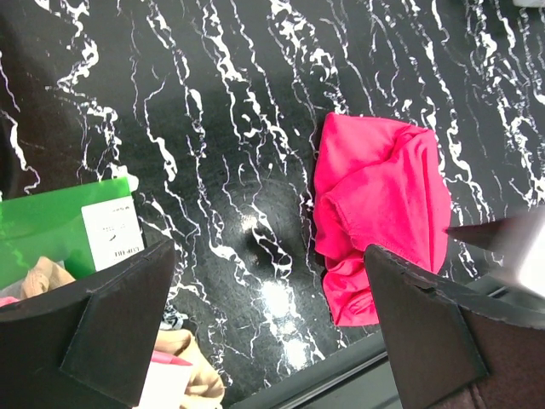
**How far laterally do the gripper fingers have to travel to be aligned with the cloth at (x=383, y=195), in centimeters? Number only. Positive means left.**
-13.6

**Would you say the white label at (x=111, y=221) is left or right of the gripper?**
left

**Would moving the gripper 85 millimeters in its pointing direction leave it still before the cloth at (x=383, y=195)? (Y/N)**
Y

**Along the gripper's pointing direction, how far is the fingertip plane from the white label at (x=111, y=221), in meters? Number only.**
0.136

